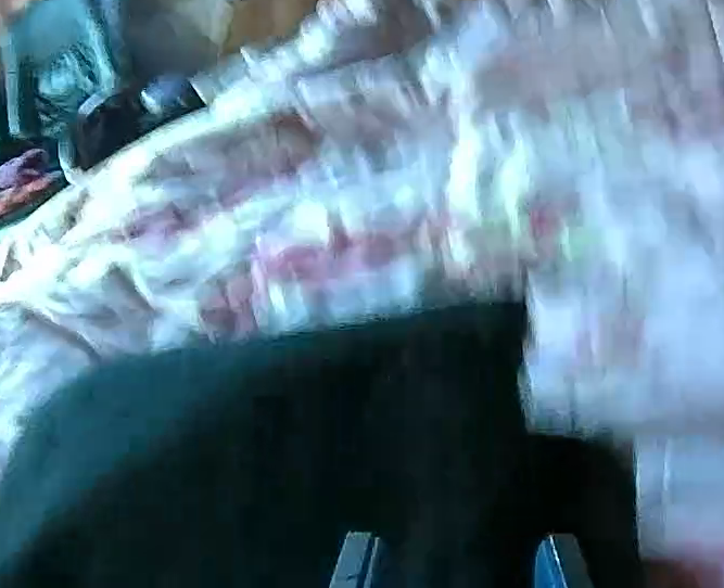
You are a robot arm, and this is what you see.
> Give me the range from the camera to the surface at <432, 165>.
0.587 m.
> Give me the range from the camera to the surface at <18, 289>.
0.601 m.
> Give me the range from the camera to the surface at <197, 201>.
0.688 m.
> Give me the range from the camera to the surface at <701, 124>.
0.412 m.
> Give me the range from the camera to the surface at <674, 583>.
0.180 m.
